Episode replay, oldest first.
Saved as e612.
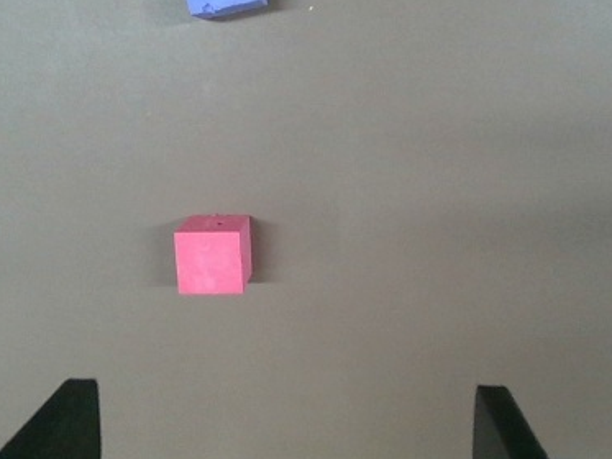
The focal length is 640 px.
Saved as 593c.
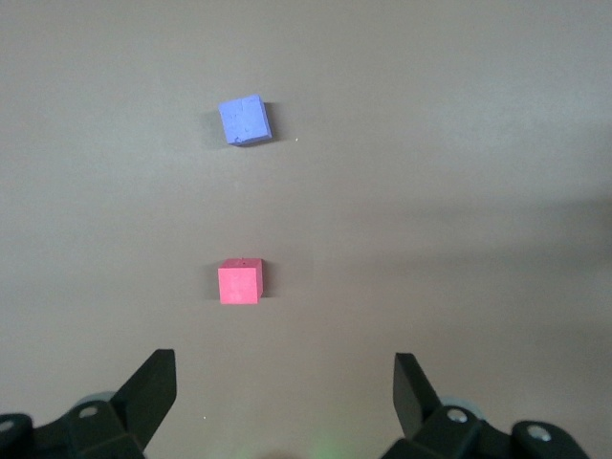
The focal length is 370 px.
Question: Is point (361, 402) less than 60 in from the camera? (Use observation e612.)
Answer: yep

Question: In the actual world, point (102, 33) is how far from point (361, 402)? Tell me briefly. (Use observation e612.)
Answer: Close to 17.6 in.

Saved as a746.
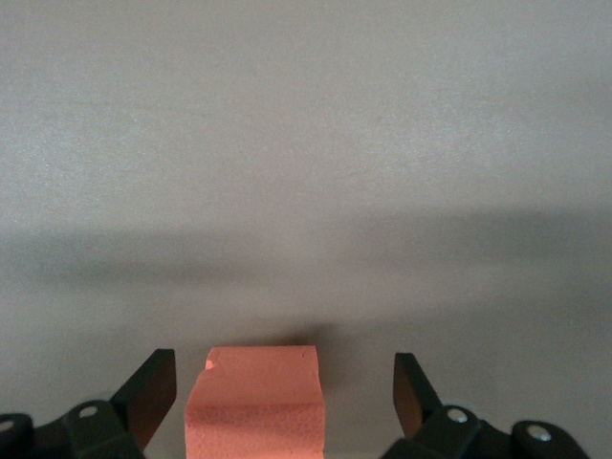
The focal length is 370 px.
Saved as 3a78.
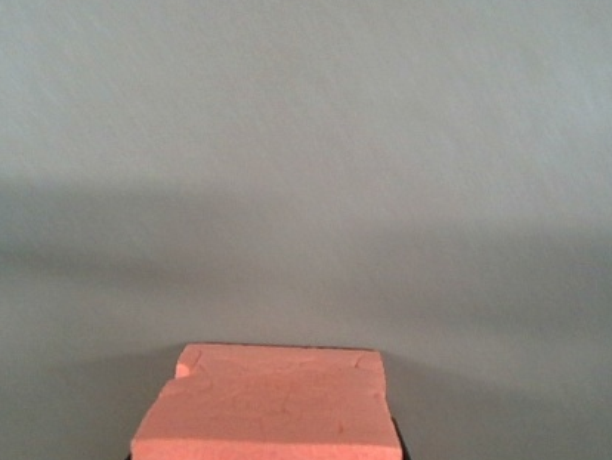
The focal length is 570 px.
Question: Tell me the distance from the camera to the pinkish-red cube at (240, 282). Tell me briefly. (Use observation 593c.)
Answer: That's 22.9 in.

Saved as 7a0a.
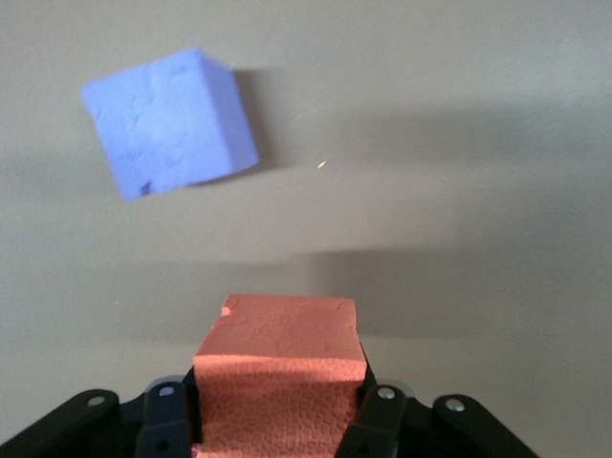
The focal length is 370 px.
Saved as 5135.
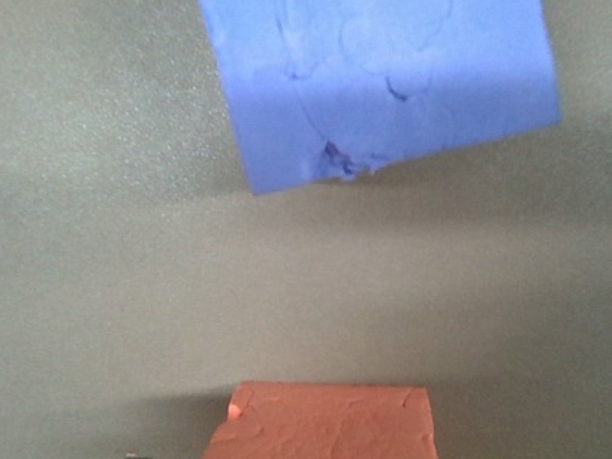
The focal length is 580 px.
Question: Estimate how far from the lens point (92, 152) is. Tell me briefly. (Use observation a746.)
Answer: Depth: 7.5 in.

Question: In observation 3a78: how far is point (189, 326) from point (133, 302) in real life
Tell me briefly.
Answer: That's roughly 0.7 in.

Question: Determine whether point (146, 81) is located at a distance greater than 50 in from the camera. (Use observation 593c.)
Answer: nope

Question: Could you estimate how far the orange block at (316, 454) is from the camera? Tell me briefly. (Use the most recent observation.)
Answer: It's roughly 5.4 in from the lens.

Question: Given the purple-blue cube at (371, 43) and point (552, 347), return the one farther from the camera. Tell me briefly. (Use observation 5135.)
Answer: Farther: point (552, 347)

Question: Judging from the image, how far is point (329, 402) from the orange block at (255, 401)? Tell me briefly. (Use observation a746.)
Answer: Just about 3.0 in.

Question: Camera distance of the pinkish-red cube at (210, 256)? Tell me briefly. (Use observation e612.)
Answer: It's 22.9 in away.

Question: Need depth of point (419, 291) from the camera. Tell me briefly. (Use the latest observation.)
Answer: Point (419, 291) sits about 6.8 in away.

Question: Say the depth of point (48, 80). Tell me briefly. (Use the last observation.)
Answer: I'd estimate 6.9 in.

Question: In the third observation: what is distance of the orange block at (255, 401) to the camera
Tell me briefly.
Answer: That's 5.8 in.

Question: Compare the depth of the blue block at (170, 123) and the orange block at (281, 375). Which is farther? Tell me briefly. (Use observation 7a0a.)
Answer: That's the blue block.

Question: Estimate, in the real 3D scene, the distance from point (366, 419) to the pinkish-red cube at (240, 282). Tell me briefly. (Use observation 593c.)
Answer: Looks like 14.0 in.

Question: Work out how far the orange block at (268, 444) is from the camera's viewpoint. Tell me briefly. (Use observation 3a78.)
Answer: Roughly 4.8 in.

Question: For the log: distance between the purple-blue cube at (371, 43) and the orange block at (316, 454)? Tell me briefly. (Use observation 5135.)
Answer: Roughly 3.7 in.

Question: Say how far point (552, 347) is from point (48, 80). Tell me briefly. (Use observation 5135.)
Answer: The distance is about 6.6 in.

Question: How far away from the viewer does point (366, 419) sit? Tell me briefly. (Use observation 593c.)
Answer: I'd estimate 26.8 in.

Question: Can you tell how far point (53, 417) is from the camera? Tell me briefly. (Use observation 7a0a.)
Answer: Maybe 3.9 in.

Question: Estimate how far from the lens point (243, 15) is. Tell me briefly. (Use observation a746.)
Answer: Point (243, 15) sits about 7.4 in away.

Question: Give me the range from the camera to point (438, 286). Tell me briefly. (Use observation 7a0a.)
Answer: The camera is 9.8 in from point (438, 286).

